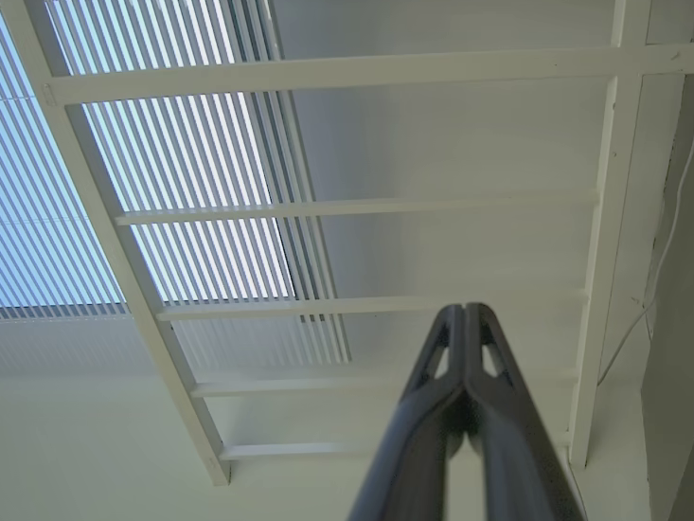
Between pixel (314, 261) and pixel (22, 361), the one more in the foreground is pixel (314, 261).
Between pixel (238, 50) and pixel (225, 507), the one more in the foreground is pixel (238, 50).
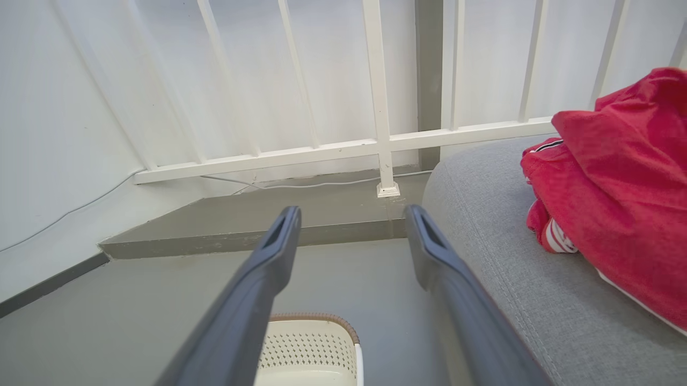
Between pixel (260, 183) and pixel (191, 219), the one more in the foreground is pixel (191, 219).
